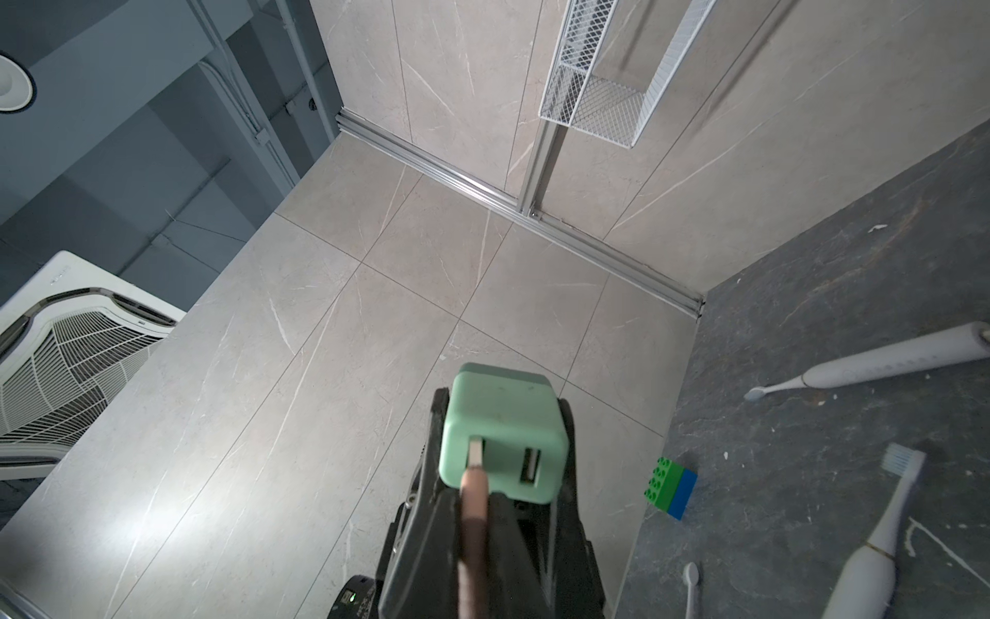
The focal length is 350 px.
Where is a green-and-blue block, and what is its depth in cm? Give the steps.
Position in the image: (673, 488)
Edges: (660, 509), (680, 465)
Size in the image = √((680 - 660)² + (509 - 465)²) = 48 px
Actual size ≈ 6.4 cm
Depth = focal length · actual size / size in the image = 350 · 6.4 / 48 = 46.7 cm
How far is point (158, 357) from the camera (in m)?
0.659
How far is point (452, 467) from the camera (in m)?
0.109
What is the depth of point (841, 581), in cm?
26.2
